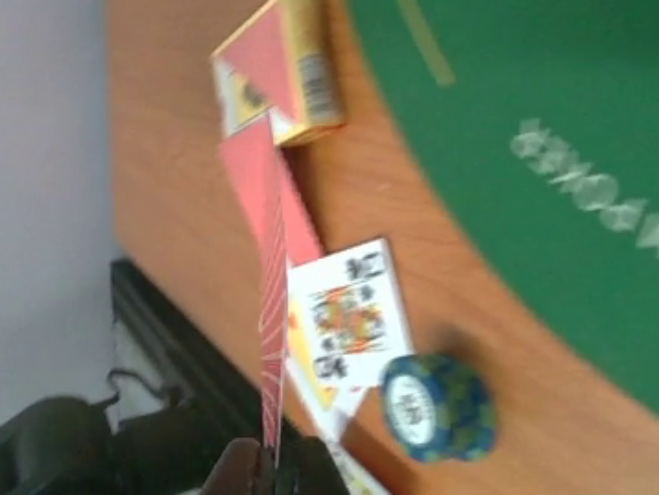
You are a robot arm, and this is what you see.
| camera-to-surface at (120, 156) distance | 667 mm |
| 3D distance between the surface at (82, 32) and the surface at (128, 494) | 448 mm |
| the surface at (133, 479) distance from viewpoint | 492 mm |
